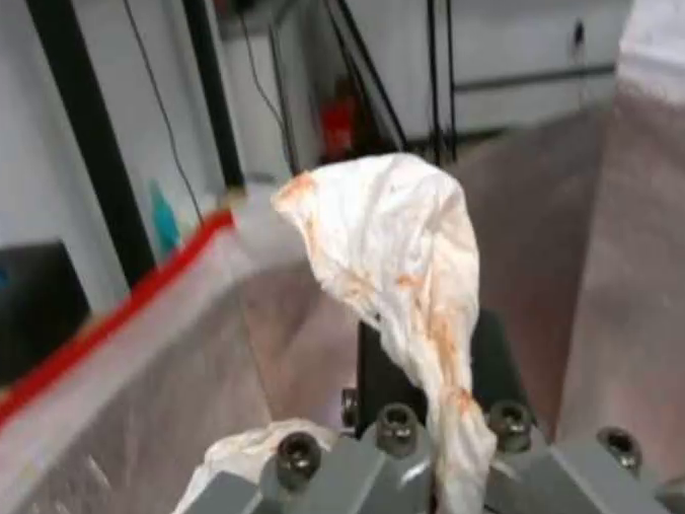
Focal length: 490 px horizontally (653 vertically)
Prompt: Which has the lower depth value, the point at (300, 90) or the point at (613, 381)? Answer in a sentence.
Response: In this photo, of the point at (300, 90) and the point at (613, 381), the one closer to the camera is the point at (613, 381).

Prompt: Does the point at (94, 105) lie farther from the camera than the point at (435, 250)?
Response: yes

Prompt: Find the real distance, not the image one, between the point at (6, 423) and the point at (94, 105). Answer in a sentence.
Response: The distance of the point at (6, 423) from the point at (94, 105) is about 68.8 centimeters.

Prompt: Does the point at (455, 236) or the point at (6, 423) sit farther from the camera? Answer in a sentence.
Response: Of the point at (455, 236) and the point at (6, 423), the camera is farther from the point at (6, 423).

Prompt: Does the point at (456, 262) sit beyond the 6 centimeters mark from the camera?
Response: yes

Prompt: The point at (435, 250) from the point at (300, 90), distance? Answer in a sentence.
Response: The Euclidean distance from the point at (435, 250) to the point at (300, 90) measures 205.6 centimeters.

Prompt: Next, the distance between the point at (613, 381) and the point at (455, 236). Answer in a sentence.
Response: Measured in 3D, the distance from the point at (613, 381) to the point at (455, 236) is 24.0 centimeters.

